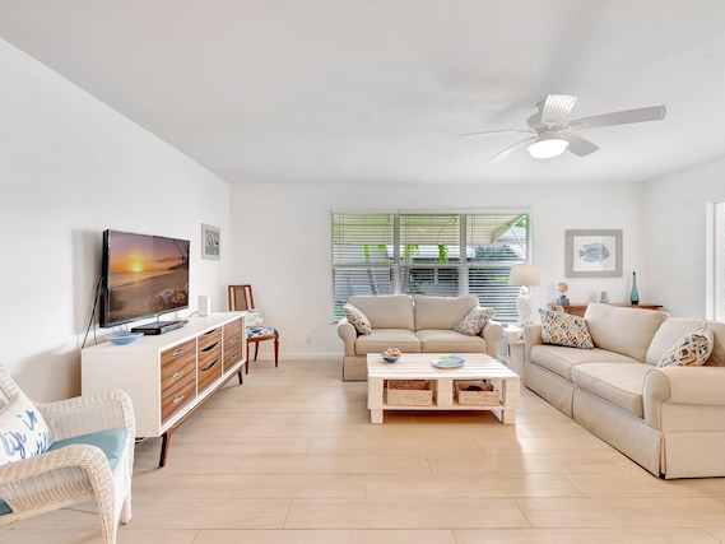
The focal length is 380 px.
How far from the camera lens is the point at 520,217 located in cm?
546

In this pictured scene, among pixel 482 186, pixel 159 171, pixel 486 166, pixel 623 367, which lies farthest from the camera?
pixel 482 186

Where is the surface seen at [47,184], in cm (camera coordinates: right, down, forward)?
(-191, -53, 232)

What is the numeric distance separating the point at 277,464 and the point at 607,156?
4361 millimetres

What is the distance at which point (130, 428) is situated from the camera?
1988mm

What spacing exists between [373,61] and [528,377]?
340cm

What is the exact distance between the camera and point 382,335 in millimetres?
4466

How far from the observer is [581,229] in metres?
5.36

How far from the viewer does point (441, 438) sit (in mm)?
2848

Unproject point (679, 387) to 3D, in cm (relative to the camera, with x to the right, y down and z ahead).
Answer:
(189, 69, 223)

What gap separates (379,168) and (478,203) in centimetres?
172

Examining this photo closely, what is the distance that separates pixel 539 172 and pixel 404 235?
1911 millimetres

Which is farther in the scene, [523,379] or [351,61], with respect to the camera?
[523,379]

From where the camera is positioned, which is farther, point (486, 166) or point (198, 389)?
point (486, 166)

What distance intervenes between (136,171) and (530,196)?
190 inches

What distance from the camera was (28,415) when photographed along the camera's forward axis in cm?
171

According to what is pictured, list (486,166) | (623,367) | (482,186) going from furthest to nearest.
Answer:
(482,186)
(486,166)
(623,367)

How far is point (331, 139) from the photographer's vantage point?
11.6 ft

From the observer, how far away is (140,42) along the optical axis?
2.04 metres

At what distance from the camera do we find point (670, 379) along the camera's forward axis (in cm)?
225

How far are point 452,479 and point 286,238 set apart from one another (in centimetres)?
392

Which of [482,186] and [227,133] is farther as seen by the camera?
[482,186]

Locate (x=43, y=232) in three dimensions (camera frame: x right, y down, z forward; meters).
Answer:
(-1.90, -0.24, 2.28)
